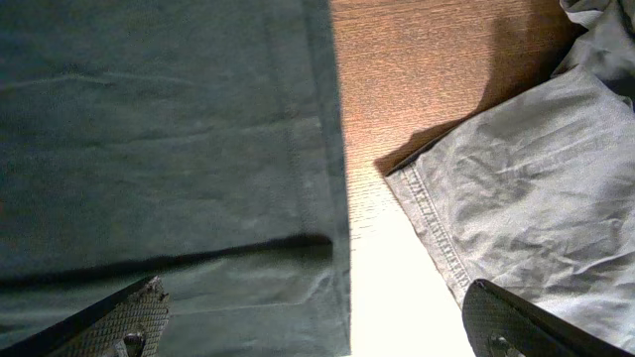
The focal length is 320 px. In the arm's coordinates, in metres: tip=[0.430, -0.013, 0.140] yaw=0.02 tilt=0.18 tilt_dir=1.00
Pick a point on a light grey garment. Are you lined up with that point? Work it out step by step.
Light grey garment: at (516, 207)
Where the gripper would land: (295, 171)
Error right in the image ≈ 0.163 m
Error up in the image ≈ -0.026 m
Image right, in the arm's axes = (cos(yaw), sin(yaw)) = (cos(0.02), sin(0.02)) = (1.000, 0.020)
Image up, in the arm's axes = (-sin(yaw), cos(yaw)) = (-0.020, 1.000)
Move = error right × image right + error up × image up = 0.163 × (1.000, 0.020) + (-0.026) × (-0.020, 1.000) = (0.164, -0.023) m
Goal = tip + move = (0.430, -0.013) + (0.164, -0.023) = (0.594, -0.036) m
Length of the move = √(0.164² + (-0.023)²) = 0.166 m
Lined up (within 0.02 m)? 0.166 ≥ 0.02, so no
